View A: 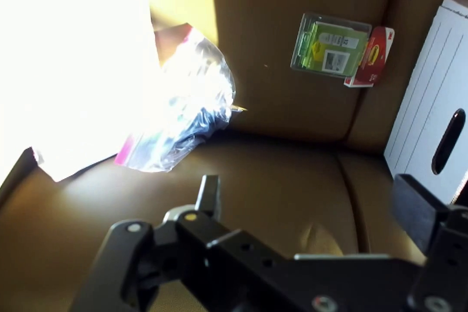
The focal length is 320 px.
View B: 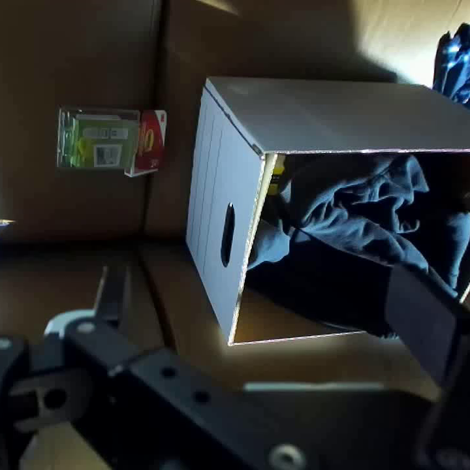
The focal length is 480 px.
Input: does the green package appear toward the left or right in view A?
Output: right
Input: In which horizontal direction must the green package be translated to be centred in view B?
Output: right
